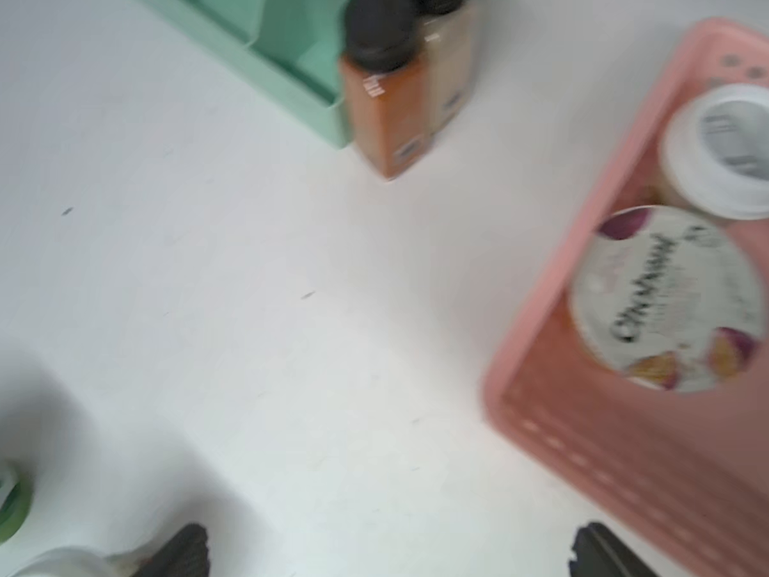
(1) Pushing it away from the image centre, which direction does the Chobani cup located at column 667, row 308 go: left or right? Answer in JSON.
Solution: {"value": "right"}
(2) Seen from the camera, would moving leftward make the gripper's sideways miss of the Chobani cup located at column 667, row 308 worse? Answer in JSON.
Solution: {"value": "yes"}
